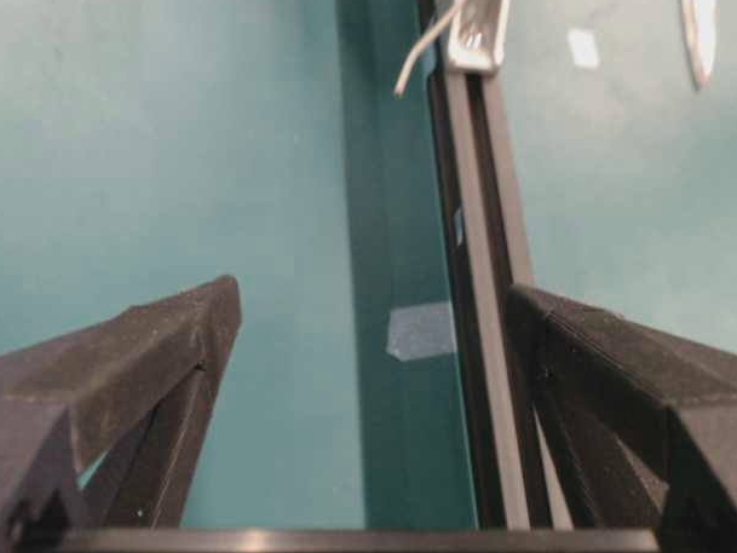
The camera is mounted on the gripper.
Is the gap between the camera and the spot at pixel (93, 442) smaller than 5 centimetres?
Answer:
No
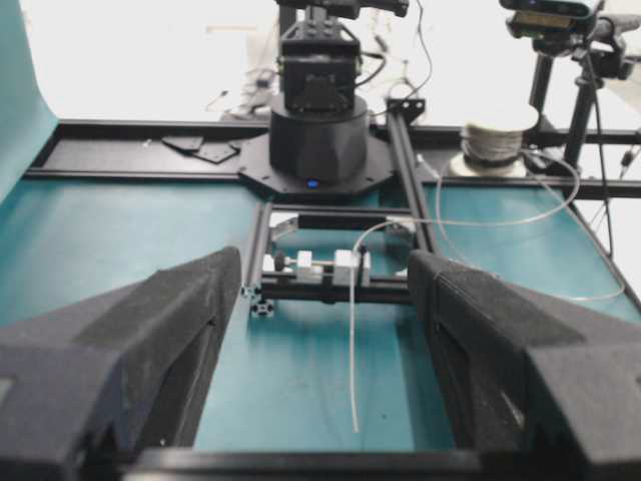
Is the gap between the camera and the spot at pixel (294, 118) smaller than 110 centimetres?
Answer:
Yes
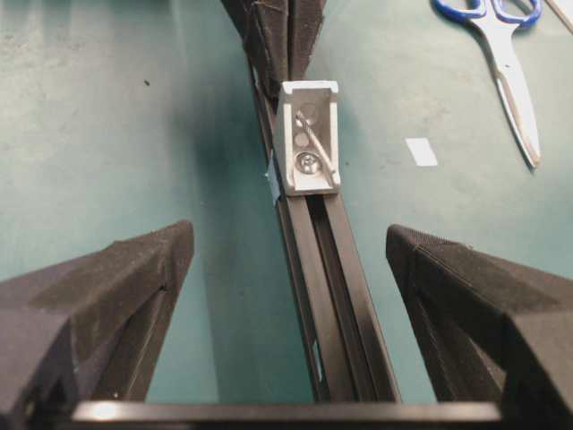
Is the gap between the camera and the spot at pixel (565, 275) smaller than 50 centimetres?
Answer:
Yes
